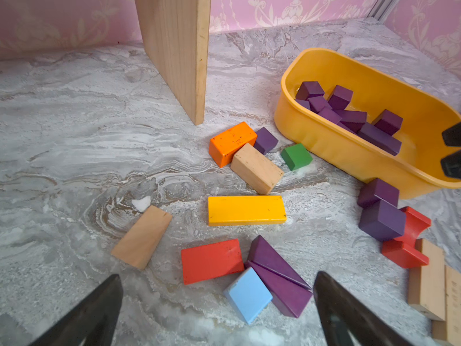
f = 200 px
To aim at the light blue block @ column 246, row 293, must I shift up or down in what my camera sees?
A: up B: down
B: down
Check: the light blue block @ column 246, row 293 lies to the left of the end effector?
A: No B: Yes
A: No
Moving forward 9 cm along where it's aimed, does the hand stay short of the light blue block @ column 246, row 293?
A: No B: Yes
A: No
Sideways move to line up with the orange block @ column 232, row 141, please.
Right: 1.7 cm.
In the approach direction, what's the distance between the fingertips and the orange block @ column 232, row 141?
A: 17.8 cm B: 8.4 cm C: 80.7 cm D: 37.9 cm
A: 17.8 cm
